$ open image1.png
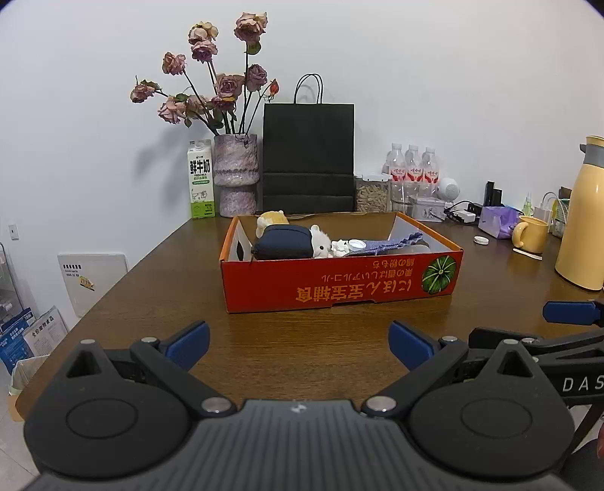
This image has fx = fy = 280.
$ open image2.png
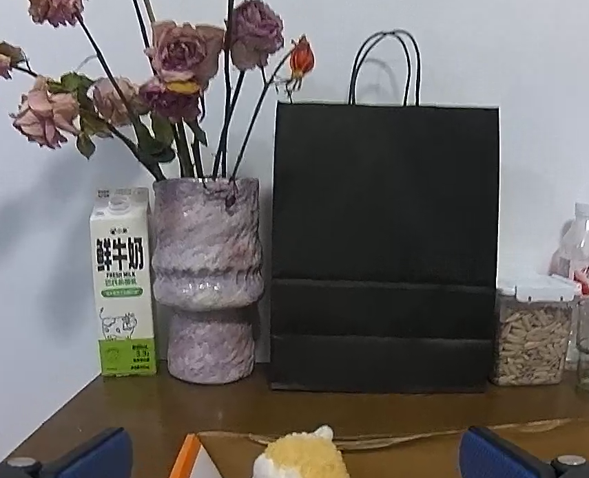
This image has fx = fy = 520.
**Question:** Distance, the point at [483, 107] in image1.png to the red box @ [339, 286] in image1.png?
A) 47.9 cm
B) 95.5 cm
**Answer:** B) 95.5 cm

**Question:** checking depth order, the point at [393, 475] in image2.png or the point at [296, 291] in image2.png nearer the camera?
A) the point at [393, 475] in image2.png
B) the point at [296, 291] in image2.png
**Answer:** A) the point at [393, 475] in image2.png

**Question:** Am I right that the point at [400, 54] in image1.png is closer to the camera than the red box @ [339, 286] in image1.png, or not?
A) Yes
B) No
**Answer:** B) No

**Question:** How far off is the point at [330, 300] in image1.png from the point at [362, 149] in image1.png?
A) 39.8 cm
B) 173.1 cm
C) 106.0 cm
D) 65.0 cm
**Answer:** D) 65.0 cm

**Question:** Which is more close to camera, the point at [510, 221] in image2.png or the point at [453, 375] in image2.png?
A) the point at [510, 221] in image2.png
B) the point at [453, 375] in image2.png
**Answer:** B) the point at [453, 375] in image2.png

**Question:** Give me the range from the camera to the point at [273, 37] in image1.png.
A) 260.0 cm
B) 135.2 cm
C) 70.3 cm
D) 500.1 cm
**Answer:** C) 70.3 cm

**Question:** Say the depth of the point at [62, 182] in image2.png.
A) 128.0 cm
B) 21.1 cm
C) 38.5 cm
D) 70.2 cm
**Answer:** D) 70.2 cm

